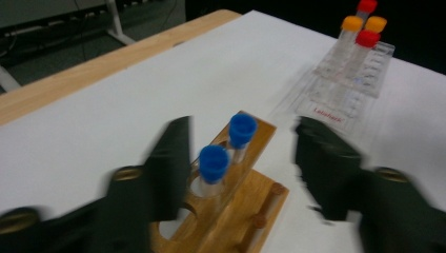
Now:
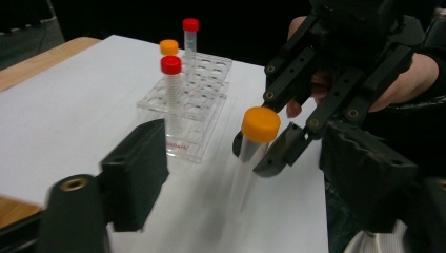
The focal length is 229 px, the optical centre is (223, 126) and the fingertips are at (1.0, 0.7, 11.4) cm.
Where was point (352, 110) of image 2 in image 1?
out of view
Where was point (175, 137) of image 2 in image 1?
[333, 108]
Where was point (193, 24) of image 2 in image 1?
[370, 5]
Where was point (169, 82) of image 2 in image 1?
[358, 55]
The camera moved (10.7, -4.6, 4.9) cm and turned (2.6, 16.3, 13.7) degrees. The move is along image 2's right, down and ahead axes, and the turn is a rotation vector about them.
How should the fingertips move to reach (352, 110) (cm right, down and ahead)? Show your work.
Same point in image 1: out of view, so can't triangulate
Depth by eye ≈ 13.8 cm
Right of the camera = (x - centre x) * depth / focal length = (352 - 223) * 13.8 / 229 = 7.8 cm
Down from the camera = (y - centre y) * depth / focal length = (110 - 126) * 13.8 / 229 = -1.0 cm
From the fingertips = (right, down, depth) - fingertips = (7.8, -1.0, 13.8) - (1.0, 0.7, 11.4) = (6.8, -1.7, 2.4) cm
Between the fingers? no
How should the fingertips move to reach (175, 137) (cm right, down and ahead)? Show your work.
Same point in image 1: (333, 108)
Lens distortion: small
Corrected for the turn = (333, 108) rotated by (-2.6, -16.3, -13.7) degrees = (256, 104)
Disparity in x = 256 - 175 = 81 px
Pixels from centre = 256 - 223 = 33 px
Depth = (focal length * move right - pixels from centre * move ahead) / disparity = (229 * 10.7 - 33 * 4.9) / 81 = (2450.3 - 161.7) / 81 = 2288.6 / 81 = 28.3 cm
Right of the camera = (x - centre x) * depth / focal length = (175 - 223) * 28.3 / 229 = -5.9 cm
Down from the camera = (y - centre y) * depth / focal length = (137 - 126) * 28.3 / 229 = 1.4 cm
From the fingertips = (right, down, depth) - fingertips = (-5.9, 1.4, 28.3) - (1.0, 0.7, 11.4) = (-6.9, 0.7, 16.9) cm
Between the fingers? no
